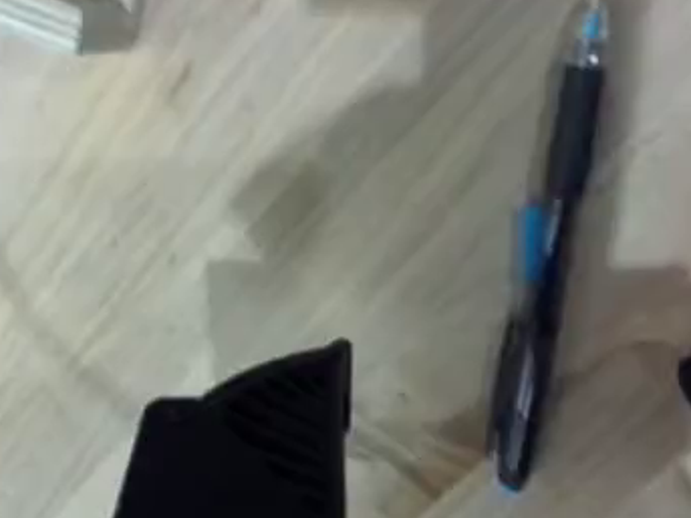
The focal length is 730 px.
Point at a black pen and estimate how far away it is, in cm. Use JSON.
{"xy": [528, 351], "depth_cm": 21.6}
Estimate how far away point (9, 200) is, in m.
0.217
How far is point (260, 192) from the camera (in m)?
0.214
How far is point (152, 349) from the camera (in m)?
0.232
